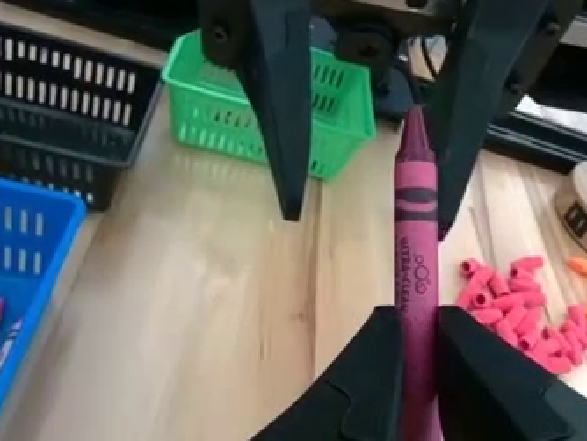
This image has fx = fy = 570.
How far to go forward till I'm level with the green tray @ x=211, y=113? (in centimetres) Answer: 31.0cm in the pointing direction.
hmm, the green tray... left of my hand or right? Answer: Confirmed: left.
